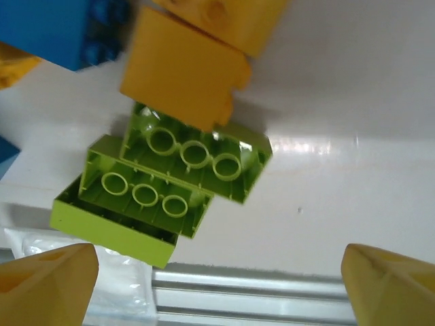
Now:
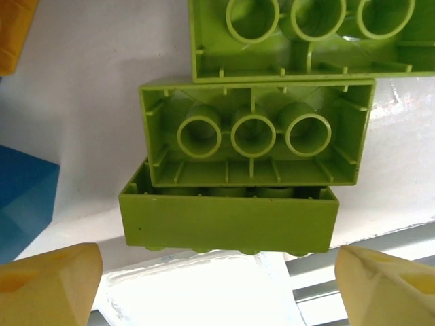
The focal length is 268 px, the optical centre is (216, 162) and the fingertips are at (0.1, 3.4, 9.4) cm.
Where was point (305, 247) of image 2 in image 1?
[151, 262]
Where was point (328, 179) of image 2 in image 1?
[179, 231]
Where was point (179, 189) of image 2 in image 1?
[94, 205]
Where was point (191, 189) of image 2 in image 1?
[101, 208]
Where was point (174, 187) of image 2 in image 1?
[91, 203]
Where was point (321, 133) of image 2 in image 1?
[184, 207]
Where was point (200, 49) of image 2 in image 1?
[127, 145]
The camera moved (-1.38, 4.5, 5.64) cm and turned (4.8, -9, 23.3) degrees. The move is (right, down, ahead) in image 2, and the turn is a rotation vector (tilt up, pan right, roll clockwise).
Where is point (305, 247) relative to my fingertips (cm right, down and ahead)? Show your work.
Match in image 1: (151, 262)
Lens distortion: small
Corrected for the turn = (151, 262) rotated by (-4.8, 9, -23.3) degrees = (242, 296)
Shift in x = 242 − 305 = -63 px
Pixels from centre = 242 − 216 = 26 px
Depth = (focal length × move right − pixels from centre × move ahead) / shift = (268 × (-1.38) − 26 × 5.64) / (-63) = (-369.84 − 146.64) / (-63) = -516.48 / (-63) = 8.2 cm
Right of the camera = (x − centre x) × depth / focal length = (305 − 216) × 8.2 / 268 = 2.7 cm
Down from the camera = (y − centre y) × depth / focal length = (247 − 162) × 8.2 / 268 = 2.6 cm
From the fingertips = (right, down, depth) − fingertips = (2.7, 2.6, 8.2) − (0.1, 3.4, 9.4) = (2.6, -0.8, -1.2) cm
Is that point where the fingertips would close? maybe
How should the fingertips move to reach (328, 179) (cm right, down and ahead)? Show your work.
Match in image 1: (179, 231)
Lens distortion: small
Corrected for the turn = (179, 231) rotated by (-4.8, 9, -23.3) degrees = (255, 256)
Shift in y = 256 − 179 = 77 px
Pixels from centre = 256 − 162 = 94 px
Depth = (focal length × move down − pixels from centre × move ahead) / shift = (268 × 4.5 − 94 × 5.64) / 77 = (1206 − 530.16) / 77 = 675.84 / 77 = 8.8 cm
Right of the camera = (x − centre x) × depth / focal length = (328 − 216) × 8.8 / 268 = 3.7 cm
Down from the camera = (y − centre y) × depth / focal length = (179 − 162) × 8.8 / 268 = 0.6 cm
From the fingertips = (right, down, depth) − fingertips = (3.7, 0.6, 8.8) − (0.1, 3.4, 9.4) = (3.6, -2.8, -0.6) cm
Is that point where the fingertips would close? no
